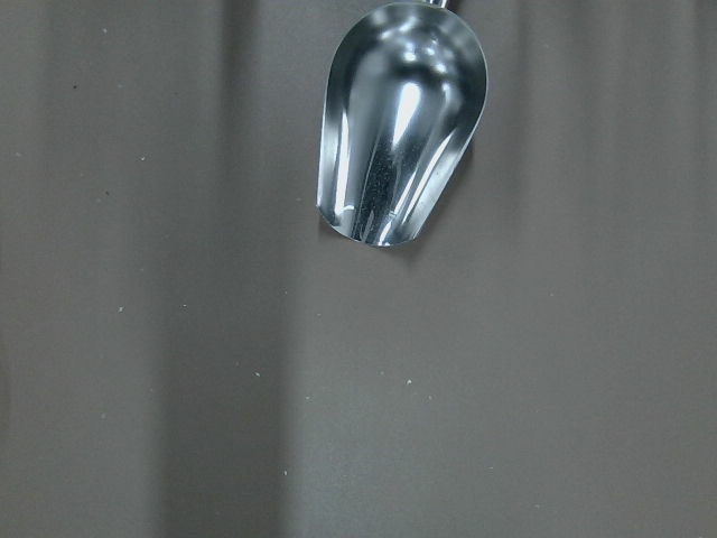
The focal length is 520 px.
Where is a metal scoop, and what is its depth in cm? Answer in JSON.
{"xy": [407, 86], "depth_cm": 32.2}
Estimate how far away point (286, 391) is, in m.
0.35
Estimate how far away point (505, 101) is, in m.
0.35
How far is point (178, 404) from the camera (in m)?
0.35
